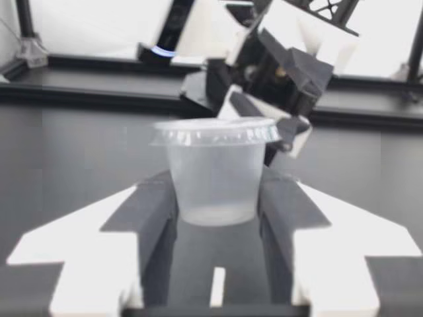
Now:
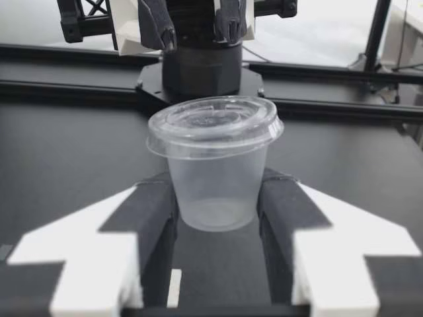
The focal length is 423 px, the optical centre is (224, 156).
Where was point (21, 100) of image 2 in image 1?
[73, 105]
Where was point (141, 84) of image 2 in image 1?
[184, 92]
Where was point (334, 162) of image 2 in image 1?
[374, 170]
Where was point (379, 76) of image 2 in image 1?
[422, 86]
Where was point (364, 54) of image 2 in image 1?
[407, 64]
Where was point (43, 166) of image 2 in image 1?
[94, 166]
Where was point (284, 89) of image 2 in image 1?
[324, 98]
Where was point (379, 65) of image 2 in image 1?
[421, 75]
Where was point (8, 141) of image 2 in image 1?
[61, 143]
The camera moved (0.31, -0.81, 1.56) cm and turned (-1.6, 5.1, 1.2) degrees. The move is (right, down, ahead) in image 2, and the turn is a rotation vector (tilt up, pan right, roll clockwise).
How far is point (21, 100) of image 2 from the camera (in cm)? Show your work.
Match in image 1: (73, 105)
Lens distortion: small
With the camera's turn undone = (73, 105) rotated by (1.6, -5.1, -1.2) degrees = (27, 95)
Shift in x = 27 - 21 = 6 px, too small to triangulate
Estimated depth: about 62.6 cm
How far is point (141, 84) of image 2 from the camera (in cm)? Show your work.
Match in image 1: (184, 92)
Lens distortion: small
With the camera's turn undone = (184, 92) rotated by (1.6, -5.1, -1.2) degrees = (144, 80)
Shift in y = 80 - 84 = -4 px, too small to triangulate
Estimated depth: about 64.3 cm
